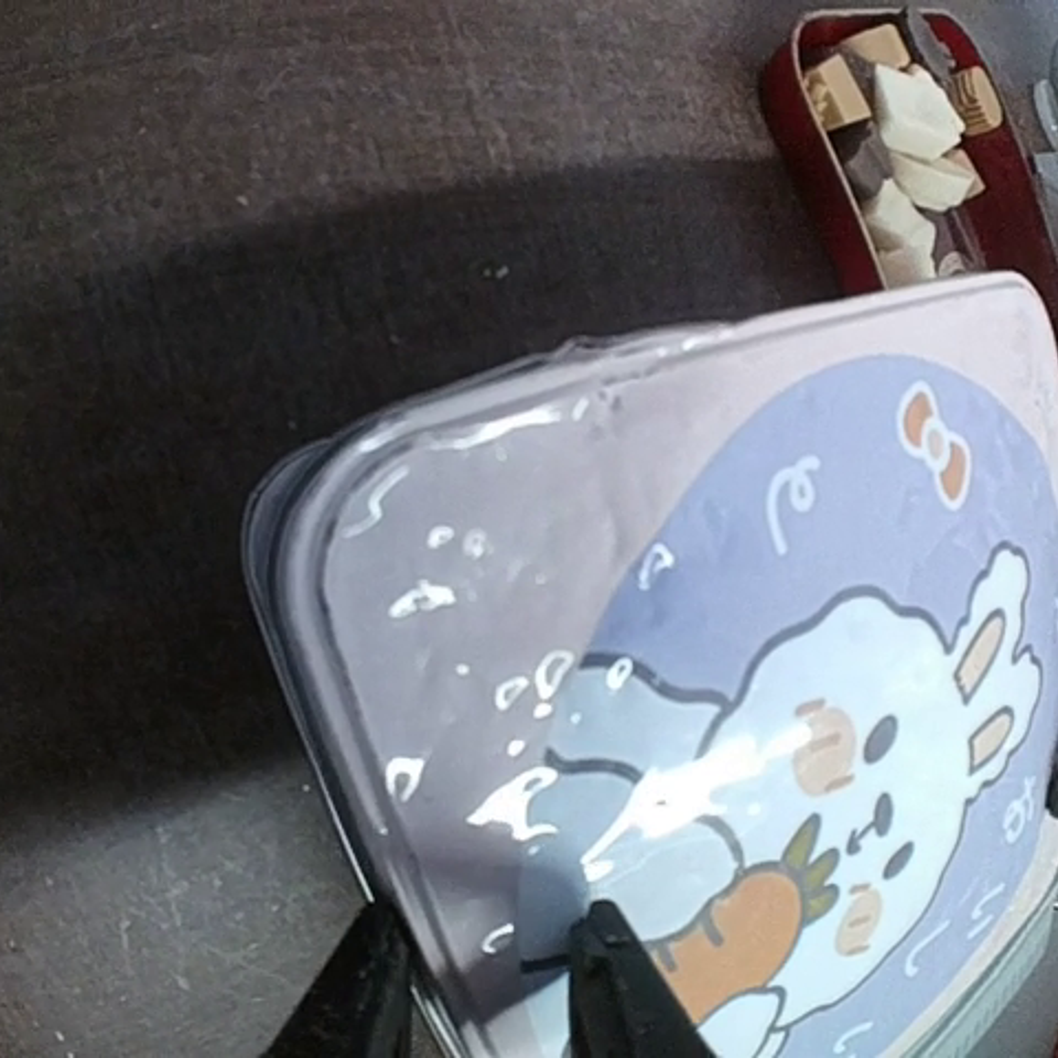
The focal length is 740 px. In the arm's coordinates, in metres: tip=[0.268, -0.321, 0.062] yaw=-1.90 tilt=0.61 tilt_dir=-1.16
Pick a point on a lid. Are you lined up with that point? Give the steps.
Lid: pixel (679, 627)
Where the gripper would land if lowered vertically: (490, 935)
Gap right in the picture: about 0.022 m
Gap up in the picture: about 0.044 m
Picture right, in the arm's axes = (cos(yaw), sin(yaw)) = (cos(-1.90), sin(-1.90)) = (-0.323, -0.946)
Picture up, in the arm's axes = (-sin(yaw), cos(yaw)) = (0.946, -0.323)
Move = gap right * picture right + gap up * picture up = 0.022 * (-0.323, -0.946) + 0.044 * (0.946, -0.323) = (0.035, -0.035) m
New position = tip + move = (0.268, -0.321) + (0.035, -0.035) = (0.303, -0.356) m
Distance to move = sqrt(0.035^2 + (-0.035)^2) = 0.049 m
Lined up (within 0.02 m)? 0.049 >= 0.02, so no
